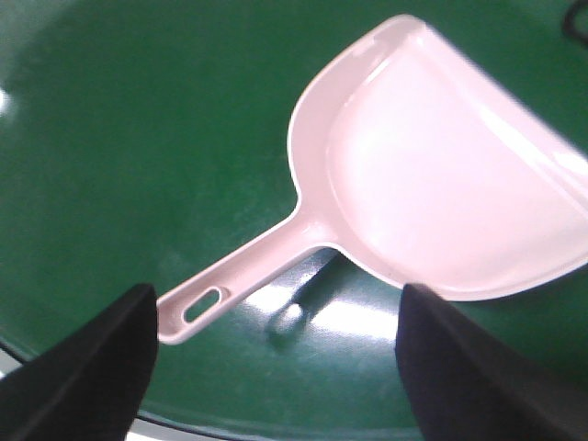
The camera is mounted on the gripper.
> Is the handle seen at <231, 279> on the left or right of the gripper as seen in the photo? Use a full sentence.
With respect to the fingers, the handle seen at <231, 279> is located on the left.
> how much further does the gripper need to advance to be level with the handle seen at <231, 279>
[meters] Use a full sentence.
The axial distance from the jaws to the handle seen at <231, 279> is 0.156 meters.
